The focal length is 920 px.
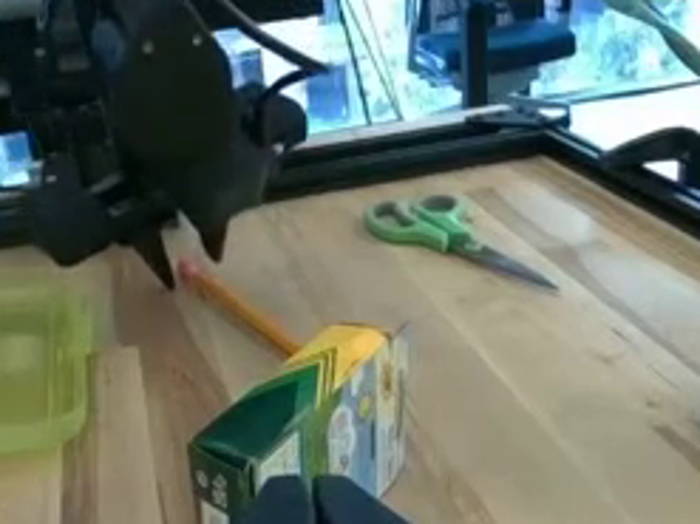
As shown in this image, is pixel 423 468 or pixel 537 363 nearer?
pixel 423 468

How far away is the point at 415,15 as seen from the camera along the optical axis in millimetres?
3600

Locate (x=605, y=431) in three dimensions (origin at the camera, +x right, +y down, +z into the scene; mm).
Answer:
(114, 78, 424)

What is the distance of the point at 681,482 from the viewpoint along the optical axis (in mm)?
386

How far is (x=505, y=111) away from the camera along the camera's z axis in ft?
2.90

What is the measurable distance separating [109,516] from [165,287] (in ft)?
0.82

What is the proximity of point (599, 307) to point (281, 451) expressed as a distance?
289 millimetres

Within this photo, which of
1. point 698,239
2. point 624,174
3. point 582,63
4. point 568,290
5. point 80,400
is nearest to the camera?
point 80,400

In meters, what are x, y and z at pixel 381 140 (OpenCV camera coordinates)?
(0.025, -0.108, 0.845)

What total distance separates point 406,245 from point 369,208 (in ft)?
0.29

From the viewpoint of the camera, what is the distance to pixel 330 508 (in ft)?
0.30

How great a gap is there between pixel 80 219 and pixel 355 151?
345 millimetres

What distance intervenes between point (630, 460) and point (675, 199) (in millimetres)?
304

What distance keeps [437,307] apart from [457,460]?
0.516ft

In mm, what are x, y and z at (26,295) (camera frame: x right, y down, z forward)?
(-222, 23, 605)

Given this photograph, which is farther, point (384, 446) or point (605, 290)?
point (605, 290)

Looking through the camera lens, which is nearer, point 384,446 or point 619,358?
point 384,446

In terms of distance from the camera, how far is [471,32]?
9.650ft

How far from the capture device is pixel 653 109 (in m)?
3.73

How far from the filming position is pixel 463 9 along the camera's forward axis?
2936mm

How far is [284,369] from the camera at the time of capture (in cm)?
34.0

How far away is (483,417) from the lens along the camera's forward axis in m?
0.44

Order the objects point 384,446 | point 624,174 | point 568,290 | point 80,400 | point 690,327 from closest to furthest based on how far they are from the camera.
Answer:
point 384,446 < point 80,400 < point 690,327 < point 568,290 < point 624,174
